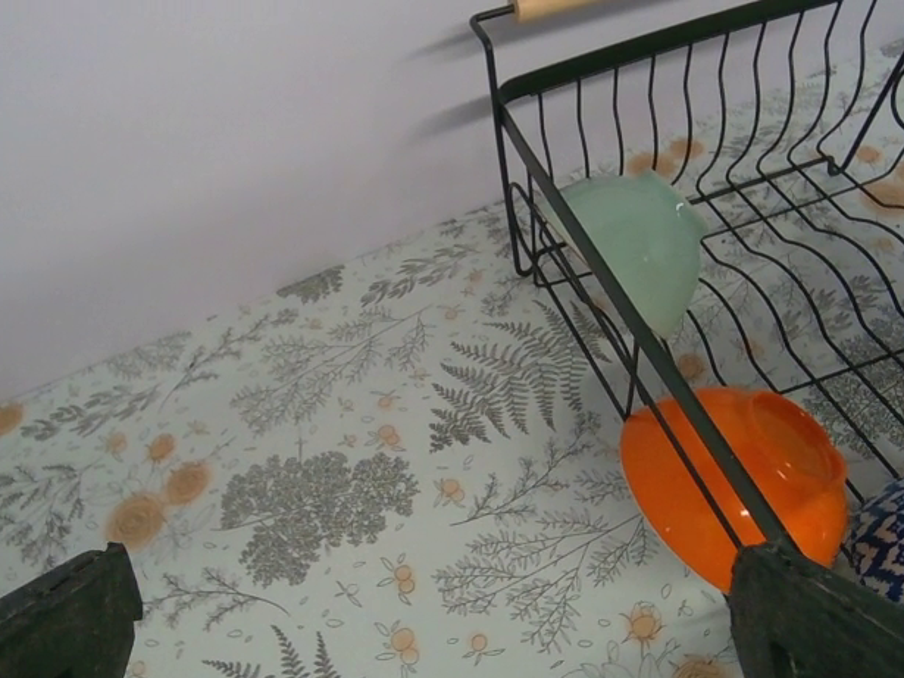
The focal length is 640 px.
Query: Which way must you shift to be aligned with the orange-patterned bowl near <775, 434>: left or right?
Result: Right
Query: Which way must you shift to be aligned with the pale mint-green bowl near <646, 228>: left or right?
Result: Right
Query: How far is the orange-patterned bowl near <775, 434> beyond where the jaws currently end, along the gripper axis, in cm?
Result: 18.3 cm
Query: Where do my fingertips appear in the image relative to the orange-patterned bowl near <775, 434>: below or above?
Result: Below
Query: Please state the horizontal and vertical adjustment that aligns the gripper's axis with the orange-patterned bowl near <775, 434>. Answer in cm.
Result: Right 16.4 cm, down 8.9 cm
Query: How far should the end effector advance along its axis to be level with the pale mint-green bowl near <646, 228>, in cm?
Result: 29.1 cm
